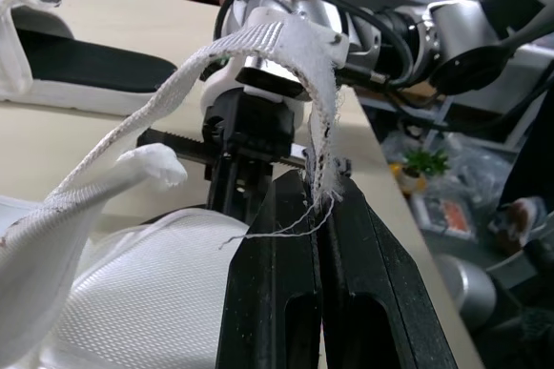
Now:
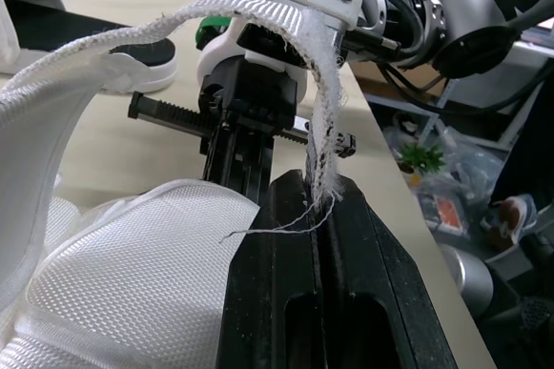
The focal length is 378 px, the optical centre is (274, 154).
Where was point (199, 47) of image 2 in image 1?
[202, 78]
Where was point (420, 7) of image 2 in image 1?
[413, 29]
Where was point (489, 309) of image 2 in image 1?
[491, 319]
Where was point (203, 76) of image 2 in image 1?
[206, 107]
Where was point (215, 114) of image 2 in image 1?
[217, 143]
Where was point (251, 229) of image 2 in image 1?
on the gripper
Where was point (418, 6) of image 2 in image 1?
[411, 28]
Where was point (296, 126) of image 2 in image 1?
[293, 153]
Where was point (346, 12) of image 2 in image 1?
[335, 54]
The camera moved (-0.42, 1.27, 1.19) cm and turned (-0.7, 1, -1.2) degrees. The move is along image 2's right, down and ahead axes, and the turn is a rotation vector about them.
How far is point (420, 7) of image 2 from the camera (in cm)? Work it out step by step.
Match in image 1: (413, 29)
Lens distortion: small
With the camera's turn undone = (413, 29) rotated by (0.7, -1, 1.2) degrees = (409, 28)
Disparity in y = 28 - 7 = 21 px
Pixels from centre = 28 - 154 = -126 px
Depth = (focal length * move down - pixels from centre * move ahead) / disparity = (378 * 1.27 - (-126) * 1.19) / 21 = (480.06 - (-149.94)) / 21 = 630 / 21 = 30.0 cm
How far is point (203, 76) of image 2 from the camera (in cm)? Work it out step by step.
Match in image 1: (206, 107)
Lens distortion: small
With the camera's turn undone = (206, 107) rotated by (0.7, -1, 1.2) degrees = (200, 101)
Disparity in y = 101 - 76 = 25 px
Pixels from centre = 101 - 154 = -53 px
Depth = (focal length * move down - pixels from centre * move ahead) / disparity = (378 * 1.27 - (-53) * 1.19) / 25 = (480.06 - (-63.07)) / 25 = 543.13 / 25 = 21.7 cm
